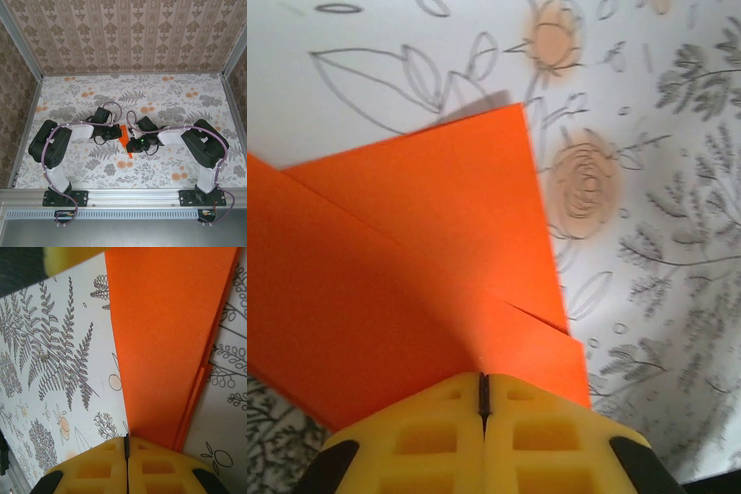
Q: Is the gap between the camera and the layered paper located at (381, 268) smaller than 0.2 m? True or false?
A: True
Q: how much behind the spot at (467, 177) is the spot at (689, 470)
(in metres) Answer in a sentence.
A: Seen from the camera, the spot at (689, 470) lies further off than the spot at (467, 177) by about 0.087 m.
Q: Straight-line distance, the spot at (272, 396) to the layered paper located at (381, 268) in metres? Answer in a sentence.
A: As the crow flies, the spot at (272, 396) to the layered paper located at (381, 268) is 0.030 m.
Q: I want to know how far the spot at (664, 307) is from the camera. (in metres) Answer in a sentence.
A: The camera sees the spot at (664, 307) at a depth of 0.145 m.
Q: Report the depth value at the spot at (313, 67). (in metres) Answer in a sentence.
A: Along the camera's viewing axis, the spot at (313, 67) is 0.067 m out.
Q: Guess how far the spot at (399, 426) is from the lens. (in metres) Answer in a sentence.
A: Relative to the camera, the spot at (399, 426) sits at a depth of 0.069 m.
